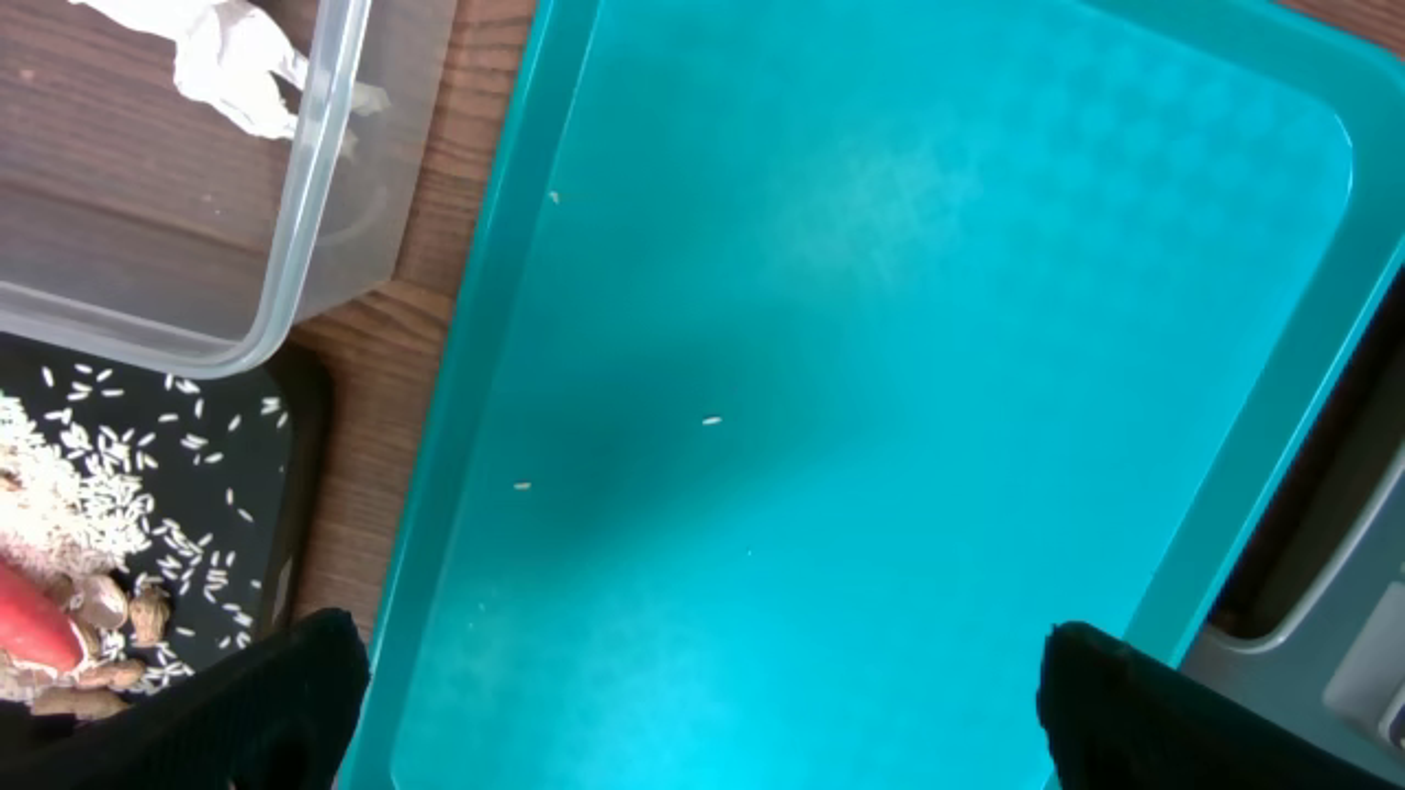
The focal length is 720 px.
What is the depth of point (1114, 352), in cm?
26.3
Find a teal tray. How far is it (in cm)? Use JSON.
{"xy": [973, 240], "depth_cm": 25.2}
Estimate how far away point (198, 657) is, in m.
0.28
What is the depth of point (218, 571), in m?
0.27
